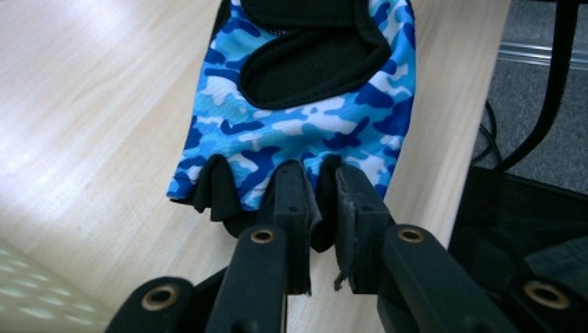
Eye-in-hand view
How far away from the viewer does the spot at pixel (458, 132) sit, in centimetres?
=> Approximately 15 cm
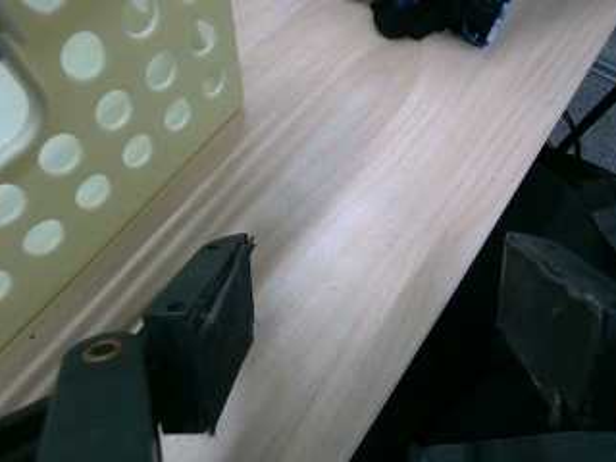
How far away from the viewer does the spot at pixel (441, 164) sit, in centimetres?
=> Approximately 14 cm
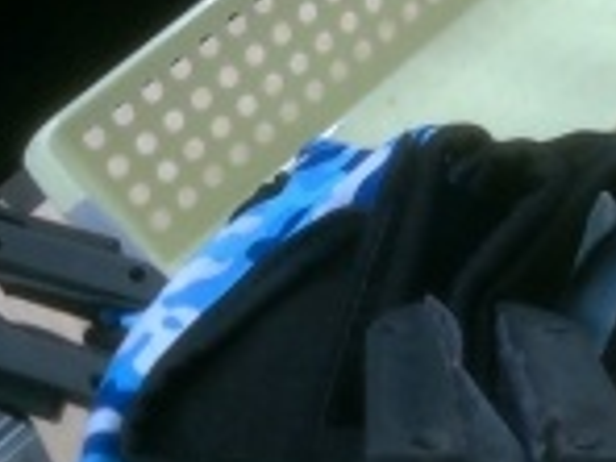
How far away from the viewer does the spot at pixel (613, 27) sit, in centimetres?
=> Approximately 39 cm
